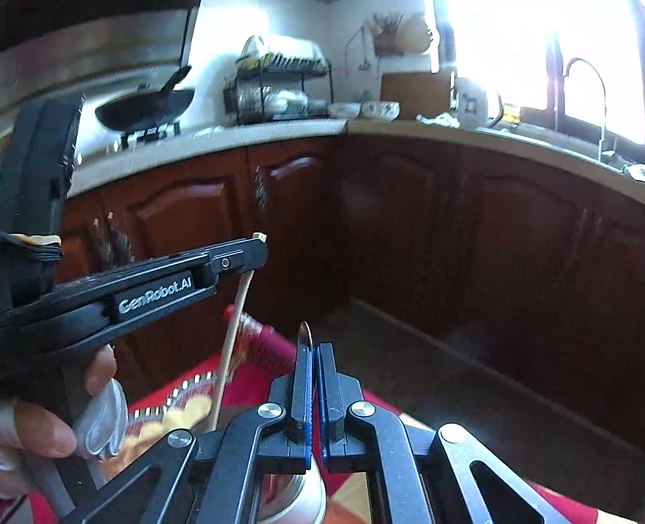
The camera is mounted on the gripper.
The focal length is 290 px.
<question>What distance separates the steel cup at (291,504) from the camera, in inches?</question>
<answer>4.9 in.</answer>
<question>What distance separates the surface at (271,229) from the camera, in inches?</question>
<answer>33.6 in.</answer>
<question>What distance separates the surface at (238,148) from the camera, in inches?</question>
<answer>27.0 in.</answer>
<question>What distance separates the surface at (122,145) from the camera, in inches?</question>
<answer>26.4 in.</answer>
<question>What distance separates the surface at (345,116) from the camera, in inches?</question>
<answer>45.2 in.</answer>
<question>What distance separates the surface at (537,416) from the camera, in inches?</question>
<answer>25.7 in.</answer>
